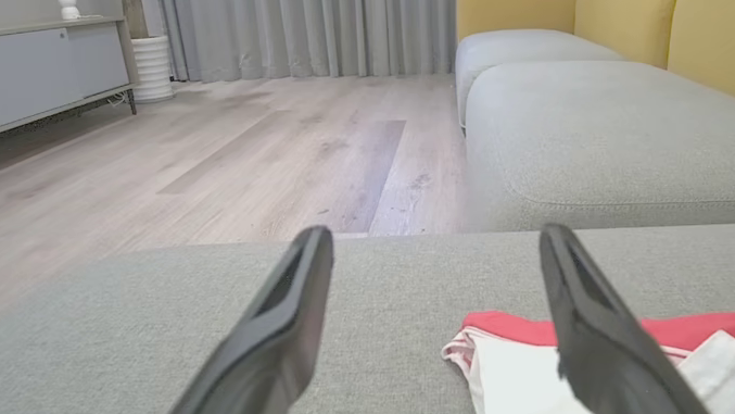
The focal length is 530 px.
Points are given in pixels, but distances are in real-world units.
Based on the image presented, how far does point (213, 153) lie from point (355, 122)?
0.656 metres

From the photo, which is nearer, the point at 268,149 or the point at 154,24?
the point at 268,149

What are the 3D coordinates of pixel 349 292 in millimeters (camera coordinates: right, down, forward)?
(-13, 61, 386)

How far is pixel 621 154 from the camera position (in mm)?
678

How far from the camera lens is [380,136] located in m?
2.210

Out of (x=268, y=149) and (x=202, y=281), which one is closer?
(x=202, y=281)

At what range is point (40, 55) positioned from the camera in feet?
7.436

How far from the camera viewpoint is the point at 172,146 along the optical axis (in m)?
2.296

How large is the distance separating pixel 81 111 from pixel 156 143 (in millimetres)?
991

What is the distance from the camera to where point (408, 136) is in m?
2.182

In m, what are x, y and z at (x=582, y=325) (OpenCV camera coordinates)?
(0.032, 0.018, 0.076)

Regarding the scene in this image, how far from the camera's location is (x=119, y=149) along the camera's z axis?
228.2cm

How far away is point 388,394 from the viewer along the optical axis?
0.921 feet

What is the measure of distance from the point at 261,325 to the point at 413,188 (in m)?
1.552

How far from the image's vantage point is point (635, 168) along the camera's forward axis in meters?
0.640

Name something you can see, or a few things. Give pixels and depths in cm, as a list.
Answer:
- wooden floor [174,153]: 216.6 cm

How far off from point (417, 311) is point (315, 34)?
3597mm

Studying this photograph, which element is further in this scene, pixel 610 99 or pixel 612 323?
pixel 610 99
